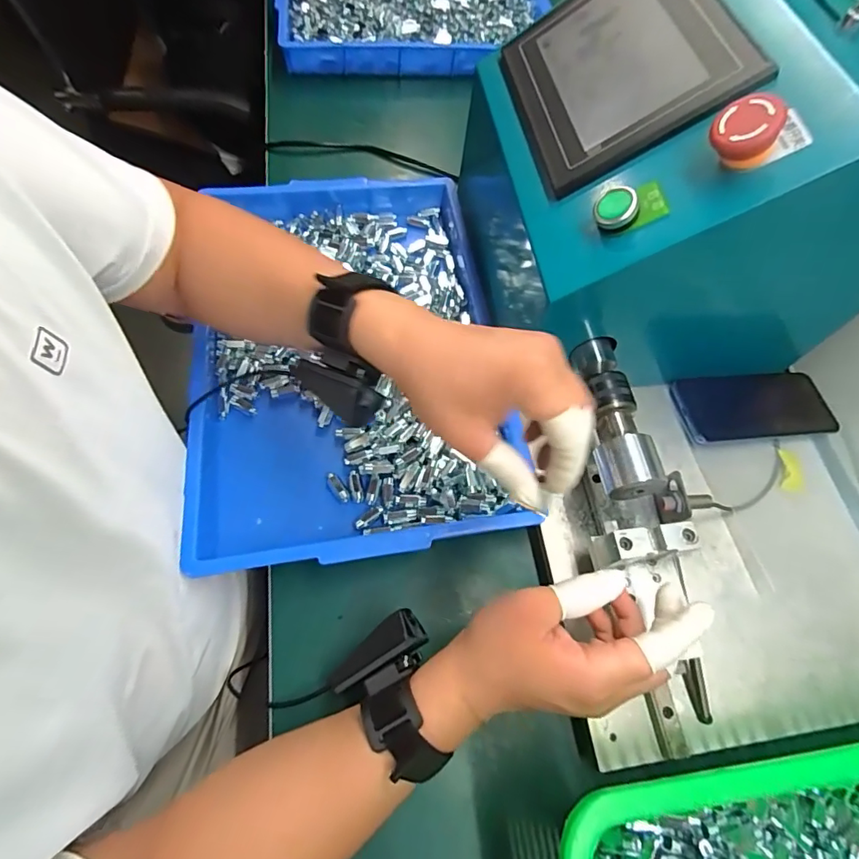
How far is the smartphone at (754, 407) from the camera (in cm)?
47.5
